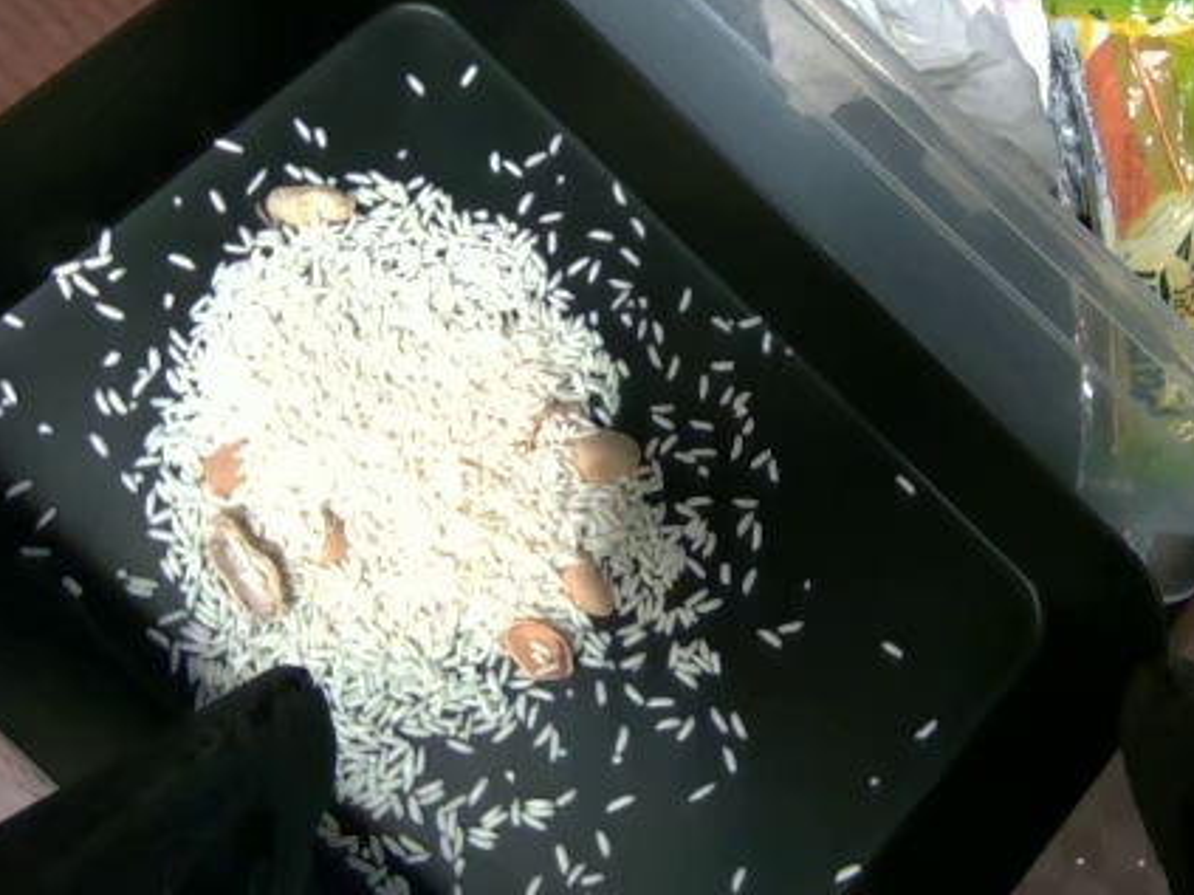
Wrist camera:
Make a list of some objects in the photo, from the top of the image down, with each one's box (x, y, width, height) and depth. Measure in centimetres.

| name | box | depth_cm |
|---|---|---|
| brown nut | [263, 186, 93, 43] | 23.2 |
| brown nut | [573, 429, 68, 57] | 23.5 |
| brown nut | [203, 440, 43, 60] | 21.9 |
| brown nut | [206, 514, 82, 107] | 21.5 |
| brown nut | [562, 559, 53, 59] | 22.8 |
| brown nut | [505, 621, 68, 59] | 22.4 |

